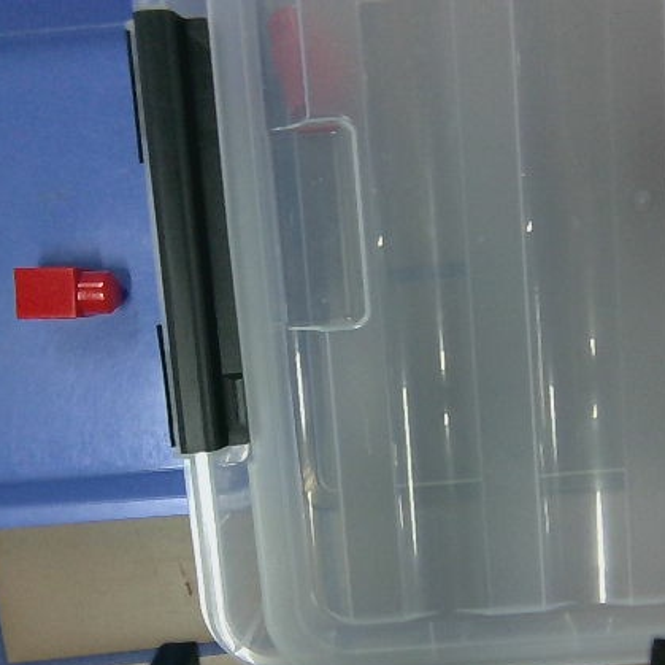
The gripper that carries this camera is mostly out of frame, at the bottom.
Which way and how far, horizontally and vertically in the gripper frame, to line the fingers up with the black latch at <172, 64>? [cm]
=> left 9 centimetres, then up 17 centimetres
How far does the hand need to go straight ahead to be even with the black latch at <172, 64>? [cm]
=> 15 centimetres
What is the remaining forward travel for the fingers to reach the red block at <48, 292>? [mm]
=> 298 millimetres
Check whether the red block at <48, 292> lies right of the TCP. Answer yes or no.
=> no
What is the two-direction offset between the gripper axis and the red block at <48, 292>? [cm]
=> left 21 centimetres, then up 8 centimetres
